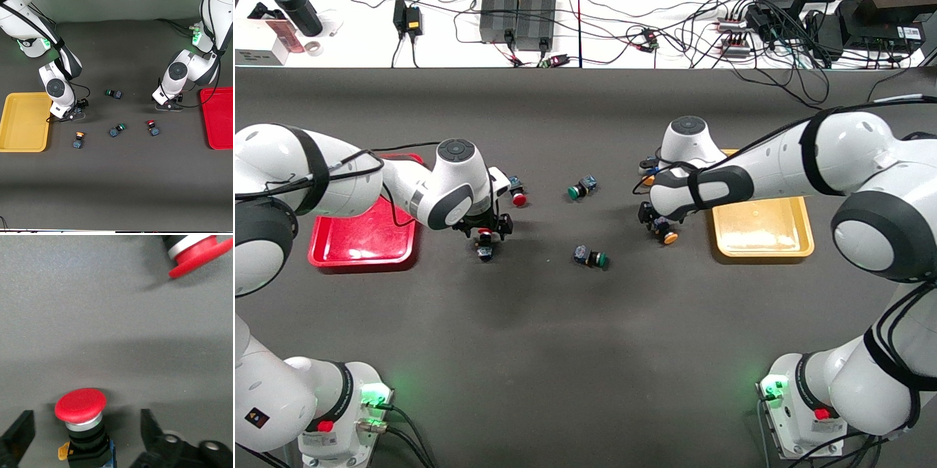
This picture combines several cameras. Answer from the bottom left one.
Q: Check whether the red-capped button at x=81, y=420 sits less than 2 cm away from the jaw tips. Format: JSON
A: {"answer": false}
